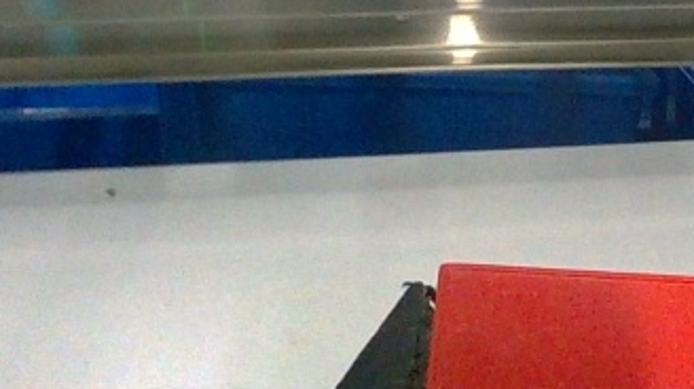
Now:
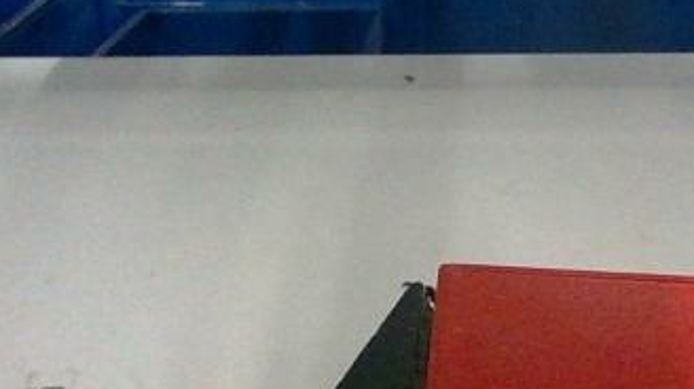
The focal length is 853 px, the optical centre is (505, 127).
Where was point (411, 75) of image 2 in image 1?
[108, 192]
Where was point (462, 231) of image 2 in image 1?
[107, 353]
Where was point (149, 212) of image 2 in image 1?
out of view
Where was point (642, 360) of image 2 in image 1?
moved
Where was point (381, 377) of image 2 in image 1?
on the gripper
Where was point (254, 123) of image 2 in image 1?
out of view
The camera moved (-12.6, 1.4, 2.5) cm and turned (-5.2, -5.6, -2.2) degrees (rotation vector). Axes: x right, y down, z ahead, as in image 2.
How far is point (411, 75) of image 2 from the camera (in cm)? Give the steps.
Match in image 1: (108, 192)
Lens distortion: small
Without the rotation = (108, 192) rotated by (5.2, 5.6, 2.2) degrees = (205, 100)
Disparity in x = 205 − 411 = -206 px
Pixels from centre = 205 − 505 = -300 px
Depth = (focal length × move right − pixels from centre × move ahead) ÷ disparity = (853 × (-12.6) − (-300) × 2.5) ÷ (-206) = (-10747.8 − (-750)) ÷ (-206) = -9997.8 ÷ (-206) = 48.5 cm
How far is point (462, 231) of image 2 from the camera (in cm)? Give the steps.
Match in image 1: (107, 353)
Lens distortion: small
Without the rotation = (107, 353) rotated by (5.2, 5.6, 2.2) degrees = (204, 252)
Disparity in x = 204 − 462 = -258 px
Pixels from centre = 204 − 505 = -301 px
Depth = (focal length × move right − pixels from centre × move ahead) ÷ disparity = (853 × (-12.6) − (-301) × 2.5) ÷ (-258) = (-10747.8 − (-752.5)) ÷ (-258) = -9995.3 ÷ (-258) = 38.7 cm
